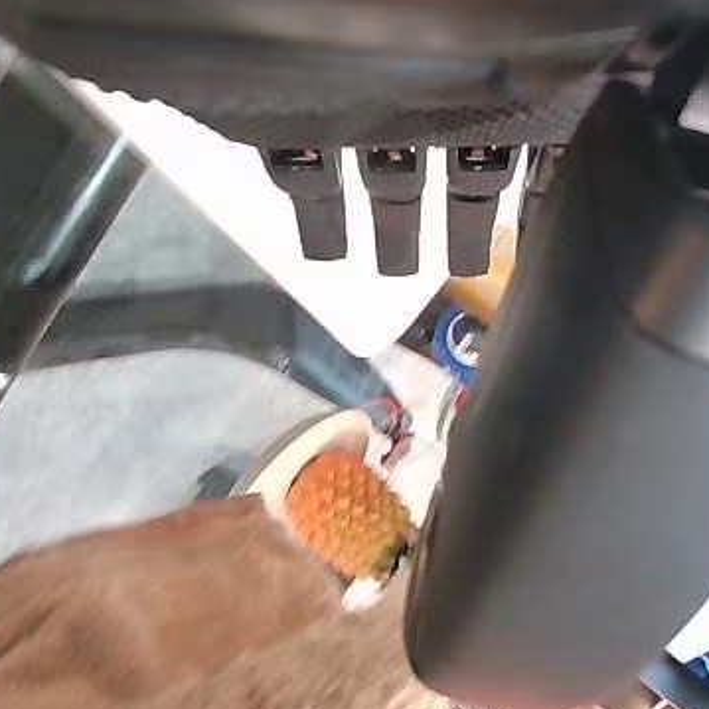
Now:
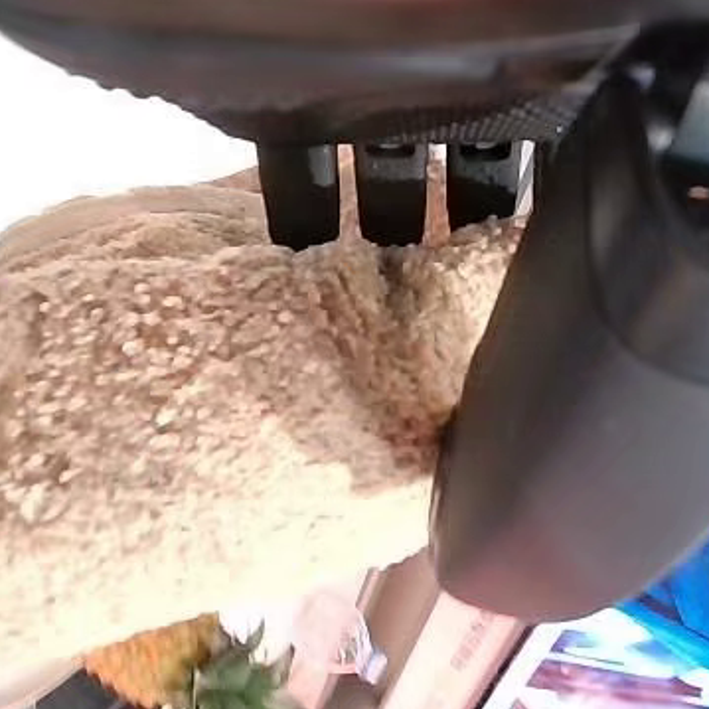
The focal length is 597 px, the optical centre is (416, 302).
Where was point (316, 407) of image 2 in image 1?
hidden
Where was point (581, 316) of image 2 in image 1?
on the gripper
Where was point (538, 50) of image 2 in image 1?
on the gripper
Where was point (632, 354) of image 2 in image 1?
on the gripper
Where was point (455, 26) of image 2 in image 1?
on the gripper
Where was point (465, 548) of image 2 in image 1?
on the gripper
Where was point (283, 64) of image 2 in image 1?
on the gripper
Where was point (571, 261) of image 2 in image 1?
on the gripper
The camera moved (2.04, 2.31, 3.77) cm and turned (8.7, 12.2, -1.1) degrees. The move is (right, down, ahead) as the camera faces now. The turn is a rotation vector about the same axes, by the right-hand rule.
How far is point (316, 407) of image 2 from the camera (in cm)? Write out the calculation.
In image 1: hidden, so can't triangulate
Depth: about 9.7 cm
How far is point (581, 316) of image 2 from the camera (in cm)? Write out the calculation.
In image 1: it moves with the camera, so can't triangulate
Depth: about 6.4 cm
